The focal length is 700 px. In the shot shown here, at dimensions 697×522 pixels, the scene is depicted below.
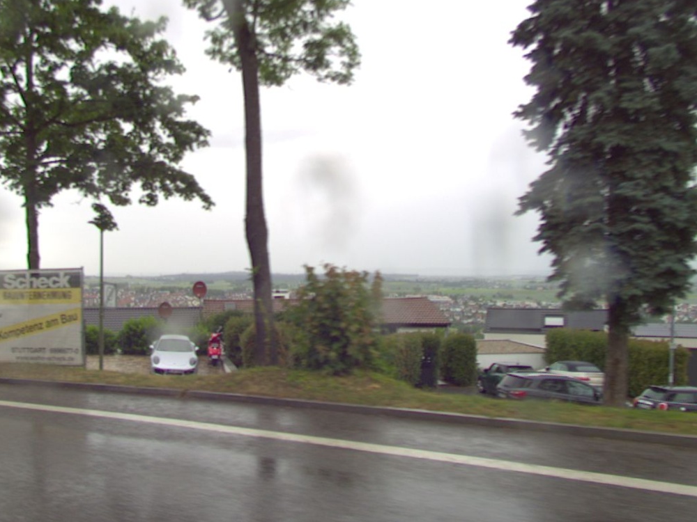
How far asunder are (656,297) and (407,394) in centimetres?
655

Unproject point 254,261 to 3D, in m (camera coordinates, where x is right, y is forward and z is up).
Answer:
(-1.44, 10.48, 0.00)

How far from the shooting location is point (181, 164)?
14628mm

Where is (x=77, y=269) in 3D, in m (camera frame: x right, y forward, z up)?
(-5.00, 12.31, -0.14)

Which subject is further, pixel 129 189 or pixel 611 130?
pixel 129 189

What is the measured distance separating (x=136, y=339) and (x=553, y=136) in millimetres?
20642

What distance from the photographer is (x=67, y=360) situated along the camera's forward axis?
1226 cm

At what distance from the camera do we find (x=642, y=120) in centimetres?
1293

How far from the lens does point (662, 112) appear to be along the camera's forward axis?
43.0 feet

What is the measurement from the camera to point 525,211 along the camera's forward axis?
1486 centimetres

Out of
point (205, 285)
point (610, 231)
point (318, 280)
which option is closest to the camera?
point (318, 280)

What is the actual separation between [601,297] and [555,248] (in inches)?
48.5

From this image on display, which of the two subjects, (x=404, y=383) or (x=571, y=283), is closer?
(x=404, y=383)

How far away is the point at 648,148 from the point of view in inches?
506

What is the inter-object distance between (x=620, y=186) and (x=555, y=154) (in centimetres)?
149

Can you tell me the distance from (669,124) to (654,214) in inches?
61.2

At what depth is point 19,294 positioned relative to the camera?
493 inches

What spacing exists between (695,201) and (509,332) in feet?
128

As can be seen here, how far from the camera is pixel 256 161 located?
10457 millimetres

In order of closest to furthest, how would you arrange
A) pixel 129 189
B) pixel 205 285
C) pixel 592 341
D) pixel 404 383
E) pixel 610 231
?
pixel 404 383
pixel 610 231
pixel 129 189
pixel 592 341
pixel 205 285

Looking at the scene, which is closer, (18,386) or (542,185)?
(18,386)

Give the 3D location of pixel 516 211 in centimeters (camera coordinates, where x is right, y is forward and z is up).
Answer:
(334, 1493, 97)

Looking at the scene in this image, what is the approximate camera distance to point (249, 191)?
10441mm
